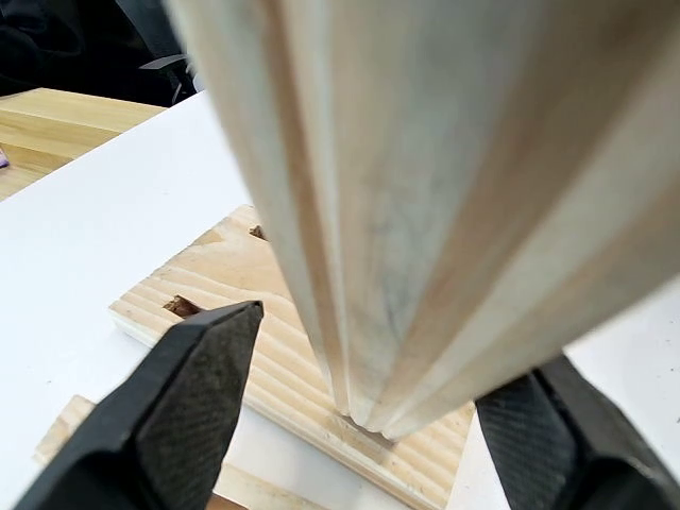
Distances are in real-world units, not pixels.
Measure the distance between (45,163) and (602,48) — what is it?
1.851 feet

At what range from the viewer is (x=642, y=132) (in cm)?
3.5

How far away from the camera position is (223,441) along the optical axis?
0.249 ft

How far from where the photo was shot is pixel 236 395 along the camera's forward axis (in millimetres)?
81

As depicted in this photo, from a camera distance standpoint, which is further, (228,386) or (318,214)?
(228,386)

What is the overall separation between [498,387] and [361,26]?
0.228 feet

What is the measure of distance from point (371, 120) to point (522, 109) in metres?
0.018

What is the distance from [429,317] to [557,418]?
27mm

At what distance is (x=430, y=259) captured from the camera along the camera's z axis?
0.053 meters

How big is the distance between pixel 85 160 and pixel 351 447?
44.2 centimetres

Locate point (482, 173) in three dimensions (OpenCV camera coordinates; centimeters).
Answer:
(1.7, -1.4, 4.2)

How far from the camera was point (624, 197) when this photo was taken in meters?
0.038

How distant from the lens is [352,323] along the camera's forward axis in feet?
0.232

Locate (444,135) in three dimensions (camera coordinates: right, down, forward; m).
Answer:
(0.012, -0.018, 0.040)

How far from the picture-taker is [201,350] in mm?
67

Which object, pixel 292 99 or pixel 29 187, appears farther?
pixel 29 187

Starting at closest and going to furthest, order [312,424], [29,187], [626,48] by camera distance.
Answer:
[626,48]
[312,424]
[29,187]

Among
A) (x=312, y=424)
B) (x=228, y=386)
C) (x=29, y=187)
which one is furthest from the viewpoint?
(x=29, y=187)

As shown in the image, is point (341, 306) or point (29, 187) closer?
point (341, 306)

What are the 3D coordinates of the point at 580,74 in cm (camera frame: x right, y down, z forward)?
(2.5, -2.2, 3.4)

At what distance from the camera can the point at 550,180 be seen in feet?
0.131

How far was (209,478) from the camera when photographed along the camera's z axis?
0.232ft
